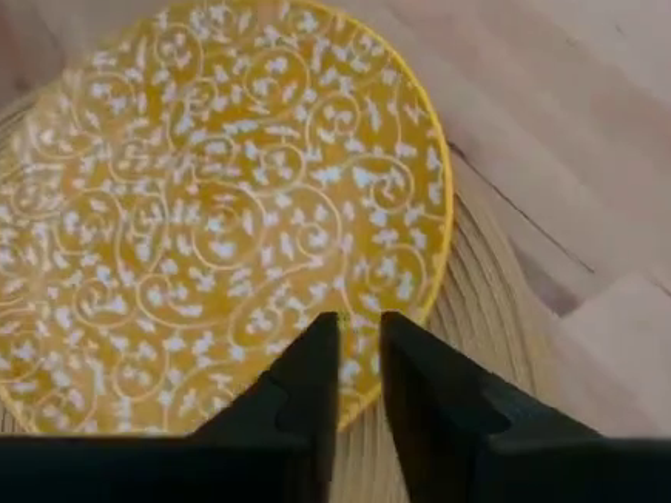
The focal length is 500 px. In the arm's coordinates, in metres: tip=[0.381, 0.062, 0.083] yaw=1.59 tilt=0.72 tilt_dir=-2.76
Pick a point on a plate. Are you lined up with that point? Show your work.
Plate: at (216, 204)
Where the gripper would land if it went straight down: (407, 360)
Gap right in the picture ≈ -0.078 m
Gap up in the picture ≈ 0.070 m
Picture right, in the arm's axes = (cos(yaw), sin(yaw)) = (cos(1.59), sin(1.59)) = (-0.019, 1.000)
Picture up, in the arm's axes = (-sin(yaw), cos(yaw)) = (-1.000, -0.019)
Move = gap right × picture right + gap up × picture up = -0.078 × (-0.019, 1.000) + 0.070 × (-1.000, -0.019) = (-0.069, -0.079) m
New position = tip + move = (0.381, 0.062) + (-0.069, -0.079) = (0.312, -0.017) m
Length of the move = √((-0.069)² + (-0.079)²) = 0.105 m
Lined up (within 0.02 m)? 0.105 ≥ 0.02, so no
